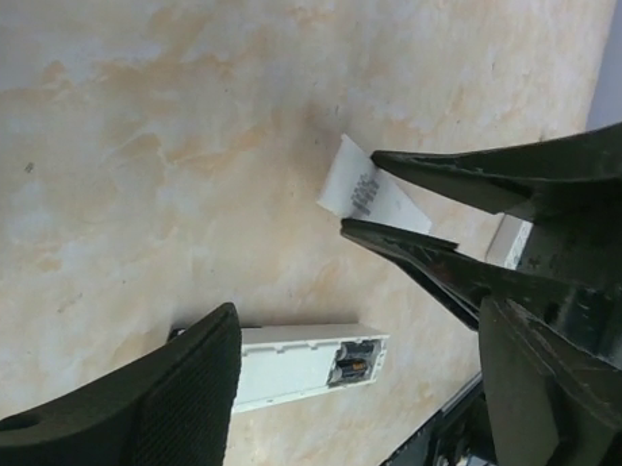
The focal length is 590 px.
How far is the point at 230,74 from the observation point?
0.21 meters

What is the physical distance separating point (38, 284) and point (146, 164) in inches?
1.91

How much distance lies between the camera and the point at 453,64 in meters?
0.35

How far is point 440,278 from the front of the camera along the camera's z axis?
0.711 ft

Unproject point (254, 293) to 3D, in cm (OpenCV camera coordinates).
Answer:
(-2.4, 2.7, 25.9)

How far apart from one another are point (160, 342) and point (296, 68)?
12.0 centimetres

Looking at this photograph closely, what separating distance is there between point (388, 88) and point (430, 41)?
0.05 meters

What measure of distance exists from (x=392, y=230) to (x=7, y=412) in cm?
14.4

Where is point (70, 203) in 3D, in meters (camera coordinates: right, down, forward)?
(-0.069, -0.009, 0.177)

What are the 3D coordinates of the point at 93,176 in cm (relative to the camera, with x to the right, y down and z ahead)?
(-6.4, -1.7, 18.0)

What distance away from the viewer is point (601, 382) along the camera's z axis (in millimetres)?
88

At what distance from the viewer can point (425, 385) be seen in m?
0.48

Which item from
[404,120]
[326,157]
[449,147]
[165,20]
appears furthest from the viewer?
[449,147]

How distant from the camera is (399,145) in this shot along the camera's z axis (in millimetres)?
329

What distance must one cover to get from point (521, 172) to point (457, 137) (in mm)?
195

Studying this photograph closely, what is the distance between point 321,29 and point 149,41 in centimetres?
8.7

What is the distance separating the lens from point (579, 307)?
0.16 meters

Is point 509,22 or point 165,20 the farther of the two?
point 509,22

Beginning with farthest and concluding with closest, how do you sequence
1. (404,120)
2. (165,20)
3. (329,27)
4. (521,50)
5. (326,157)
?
(521,50)
(404,120)
(326,157)
(329,27)
(165,20)

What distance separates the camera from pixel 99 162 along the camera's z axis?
18.0cm

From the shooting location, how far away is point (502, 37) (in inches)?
16.15

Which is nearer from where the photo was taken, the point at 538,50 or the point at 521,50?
the point at 521,50

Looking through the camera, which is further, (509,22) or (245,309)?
(509,22)
